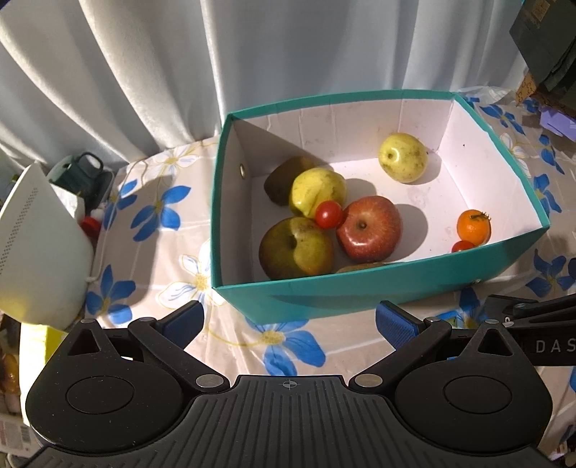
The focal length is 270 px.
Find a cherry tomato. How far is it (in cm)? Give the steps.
Pixel: (328, 215)
Edge pixels: (318, 225), (339, 204)
Apparent size = √((339 − 318)² + (225 − 204)²) = 30 px
Actual size ≈ 2.8 cm
Distance = focal length × actual size ÷ apparent size = 270 × 2.8 ÷ 30 = 25.2 cm
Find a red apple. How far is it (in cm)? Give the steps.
Pixel: (369, 229)
Edge pixels: (336, 233), (402, 225)
Apparent size = √((402 − 336)² + (233 − 225)²) = 66 px
Actual size ≈ 6.3 cm
Distance = focal length × actual size ÷ apparent size = 270 × 6.3 ÷ 66 = 25.8 cm
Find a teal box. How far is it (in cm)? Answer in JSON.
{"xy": [360, 292], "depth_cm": 19.3}
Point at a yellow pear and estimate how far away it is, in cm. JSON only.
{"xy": [402, 157], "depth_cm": 28.4}
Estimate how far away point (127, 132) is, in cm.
39.8
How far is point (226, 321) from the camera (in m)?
0.27
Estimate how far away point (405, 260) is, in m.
0.27
